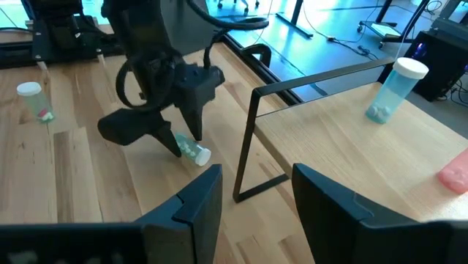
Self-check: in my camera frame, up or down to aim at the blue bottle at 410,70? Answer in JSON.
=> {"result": "up"}
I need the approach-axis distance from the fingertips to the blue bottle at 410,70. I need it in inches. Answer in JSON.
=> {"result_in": 4.5}
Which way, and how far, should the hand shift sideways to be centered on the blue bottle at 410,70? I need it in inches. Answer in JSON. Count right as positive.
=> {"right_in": 5.4}
